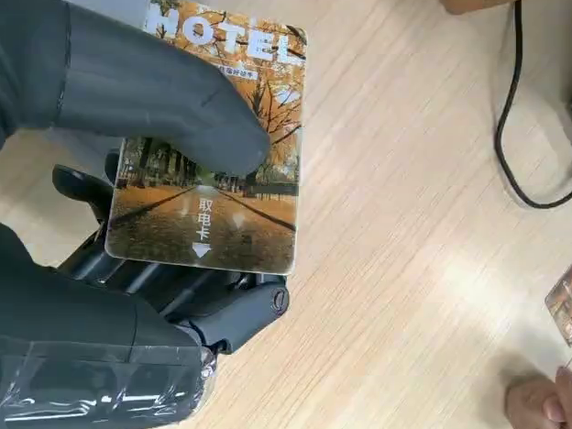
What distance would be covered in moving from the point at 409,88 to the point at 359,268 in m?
0.124

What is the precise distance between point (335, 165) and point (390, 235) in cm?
7.0

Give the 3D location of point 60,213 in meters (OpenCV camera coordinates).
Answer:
(-0.112, -0.001, 0.189)

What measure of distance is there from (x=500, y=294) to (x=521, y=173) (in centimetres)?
10.8

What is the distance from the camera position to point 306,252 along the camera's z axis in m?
0.253

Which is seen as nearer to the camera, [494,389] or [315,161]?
[315,161]

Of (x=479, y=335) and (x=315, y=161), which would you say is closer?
(x=315, y=161)

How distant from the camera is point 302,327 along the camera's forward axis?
26.4 cm

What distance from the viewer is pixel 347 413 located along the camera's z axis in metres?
0.305

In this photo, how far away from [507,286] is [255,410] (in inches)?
9.84

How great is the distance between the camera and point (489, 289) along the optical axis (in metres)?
0.354

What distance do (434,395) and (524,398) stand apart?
0.302 feet

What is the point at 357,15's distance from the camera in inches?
9.53

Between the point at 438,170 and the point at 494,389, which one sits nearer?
the point at 438,170

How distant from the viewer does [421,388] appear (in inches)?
13.46

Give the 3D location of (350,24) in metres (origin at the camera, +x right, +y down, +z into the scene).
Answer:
(0.038, -0.114, 0.241)

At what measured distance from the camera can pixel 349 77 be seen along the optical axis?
24.7 cm

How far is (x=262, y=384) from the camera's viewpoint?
0.851ft

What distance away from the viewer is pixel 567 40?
0.325 metres

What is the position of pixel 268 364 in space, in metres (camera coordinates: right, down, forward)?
(-0.012, 0.098, 0.257)

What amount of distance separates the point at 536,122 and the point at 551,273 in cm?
15.4
